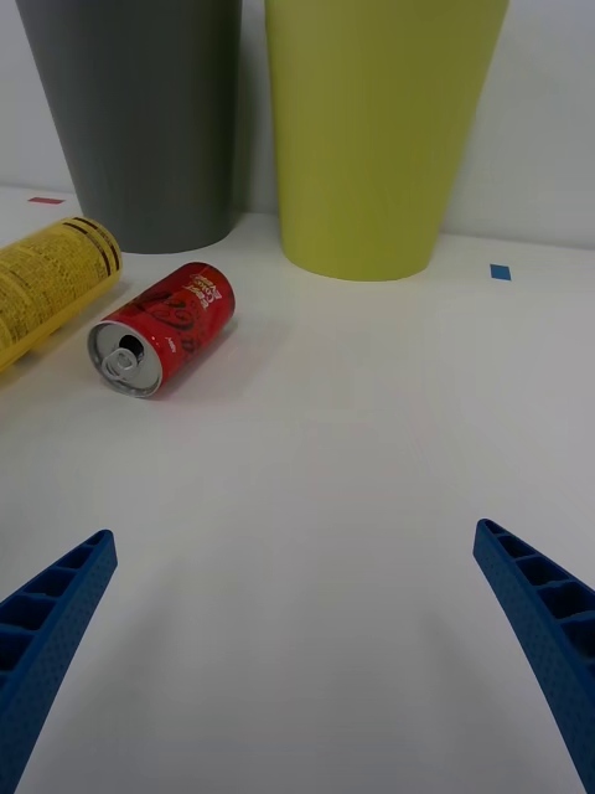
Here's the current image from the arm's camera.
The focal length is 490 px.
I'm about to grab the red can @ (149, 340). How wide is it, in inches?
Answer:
2.0 inches
